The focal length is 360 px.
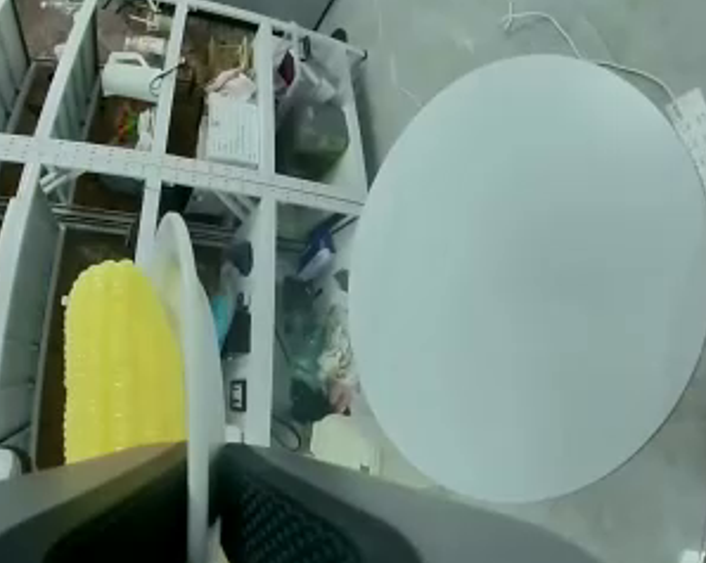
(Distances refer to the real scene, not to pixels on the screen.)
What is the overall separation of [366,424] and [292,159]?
113.9 cm

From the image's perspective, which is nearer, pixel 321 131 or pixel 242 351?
pixel 242 351

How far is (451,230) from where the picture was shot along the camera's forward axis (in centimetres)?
46.5

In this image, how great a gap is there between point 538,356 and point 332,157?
1.418 metres

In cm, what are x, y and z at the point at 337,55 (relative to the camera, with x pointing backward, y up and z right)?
(-167.7, 113.1, -1.1)

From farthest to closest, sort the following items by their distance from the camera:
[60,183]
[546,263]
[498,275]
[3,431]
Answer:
[60,183], [3,431], [498,275], [546,263]

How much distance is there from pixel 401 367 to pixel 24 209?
3.658 feet

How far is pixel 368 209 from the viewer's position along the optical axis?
60.4cm

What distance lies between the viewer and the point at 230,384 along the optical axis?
123.6cm

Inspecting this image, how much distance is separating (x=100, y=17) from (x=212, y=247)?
5.679ft

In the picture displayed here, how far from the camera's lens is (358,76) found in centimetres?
184.9

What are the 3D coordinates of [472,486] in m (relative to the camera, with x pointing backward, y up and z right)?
(-0.371, -0.210, 0.137)

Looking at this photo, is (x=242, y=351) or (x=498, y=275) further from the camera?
(x=242, y=351)

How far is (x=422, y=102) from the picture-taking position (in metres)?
1.457

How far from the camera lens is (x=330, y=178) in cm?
165.2

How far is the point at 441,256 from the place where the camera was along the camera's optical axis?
1.558ft

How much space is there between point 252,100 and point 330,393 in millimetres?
1261

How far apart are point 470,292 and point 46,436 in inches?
66.48

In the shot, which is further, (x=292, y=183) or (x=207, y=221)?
(x=207, y=221)

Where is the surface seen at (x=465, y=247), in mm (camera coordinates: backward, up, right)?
(-449, 40, 135)

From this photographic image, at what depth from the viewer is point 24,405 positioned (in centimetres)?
98.3

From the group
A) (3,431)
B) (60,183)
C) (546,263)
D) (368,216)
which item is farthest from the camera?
(60,183)

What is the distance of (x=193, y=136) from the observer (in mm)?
1748
